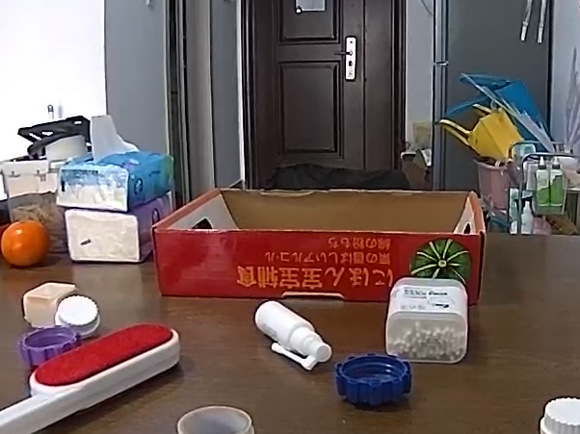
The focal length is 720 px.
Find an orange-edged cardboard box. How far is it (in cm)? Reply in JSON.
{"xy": [237, 243], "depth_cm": 68.7}
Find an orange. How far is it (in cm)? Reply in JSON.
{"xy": [23, 243], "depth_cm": 80.5}
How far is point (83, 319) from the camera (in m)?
0.597
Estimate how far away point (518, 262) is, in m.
0.835
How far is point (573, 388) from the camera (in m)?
0.521
